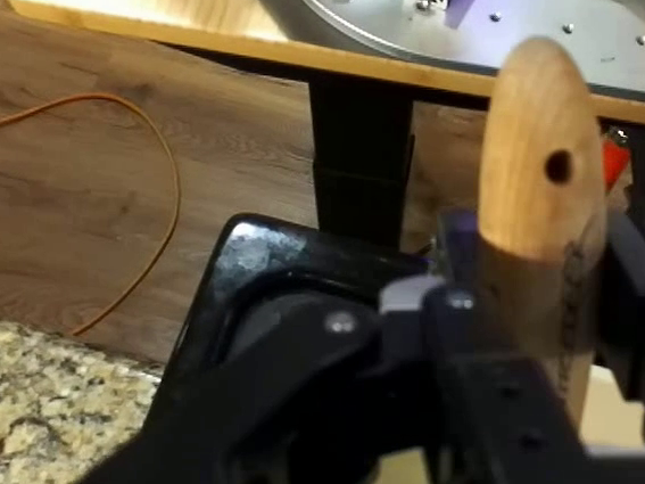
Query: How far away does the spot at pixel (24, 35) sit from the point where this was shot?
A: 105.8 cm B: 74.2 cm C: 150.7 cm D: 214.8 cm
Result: C
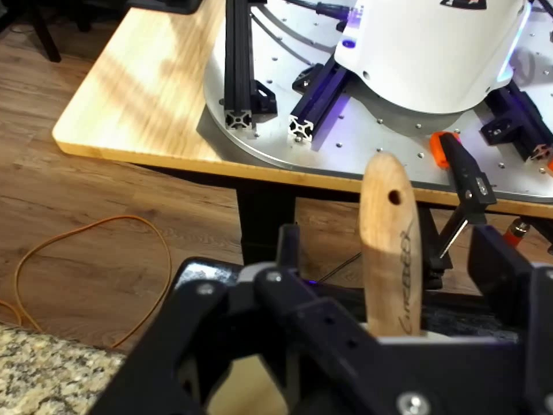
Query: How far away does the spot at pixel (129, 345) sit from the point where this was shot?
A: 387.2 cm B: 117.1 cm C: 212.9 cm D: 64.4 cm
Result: B
